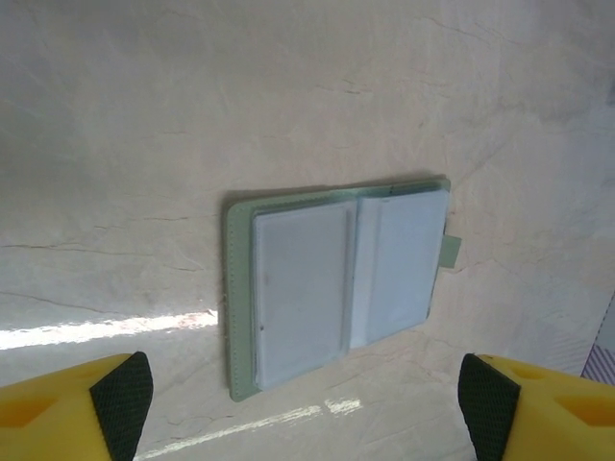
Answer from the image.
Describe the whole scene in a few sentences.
An open, green-edged holder with two whitish plastic panels lies on a pale, veined surface, with a small green tab sticking out at its right side. Bright streaks of light fall across the surface on the left and below the holder. The yellow and black fingers of a gripper reach in from the bottom corners.
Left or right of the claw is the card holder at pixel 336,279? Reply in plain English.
Horizontally, the card holder at pixel 336,279 is offset from the gripper to the right.
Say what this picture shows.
The picture shows a gripper's view of an open green holder with whitish plastic sleeves lying on a light, marble-like surface.
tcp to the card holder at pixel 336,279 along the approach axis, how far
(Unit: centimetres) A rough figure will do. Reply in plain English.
The approach-axis offset between the TCP and the card holder at pixel 336,279 is 10 centimetres.
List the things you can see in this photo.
An open green card holder with clear or whitish sleeves, a pale stone-like surface with thin cracks or veins, and two yellow and black gripper fingers.
